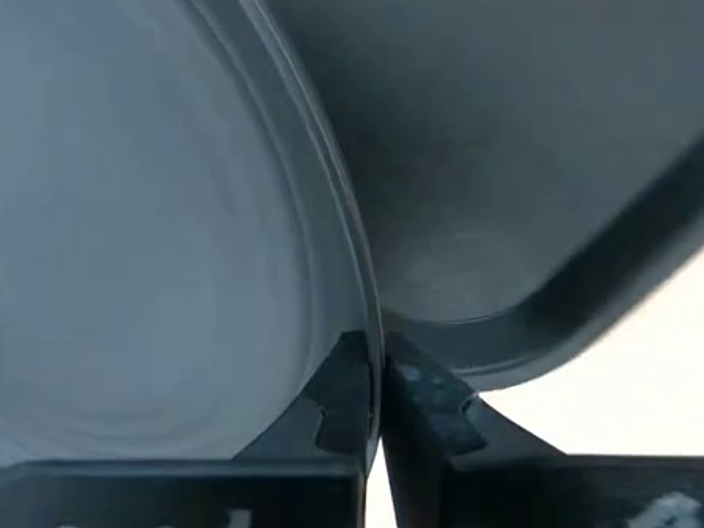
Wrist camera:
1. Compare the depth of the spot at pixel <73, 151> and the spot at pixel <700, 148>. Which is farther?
I think the spot at pixel <700, 148>.
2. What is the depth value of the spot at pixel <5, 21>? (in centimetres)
Around 11.2 centimetres.
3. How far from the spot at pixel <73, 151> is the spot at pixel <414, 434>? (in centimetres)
Roughly 10.8 centimetres in a straight line.
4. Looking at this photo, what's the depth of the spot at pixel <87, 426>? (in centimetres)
About 15.5 centimetres from the camera.
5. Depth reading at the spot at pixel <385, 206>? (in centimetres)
The camera is 20.9 centimetres from the spot at pixel <385, 206>.
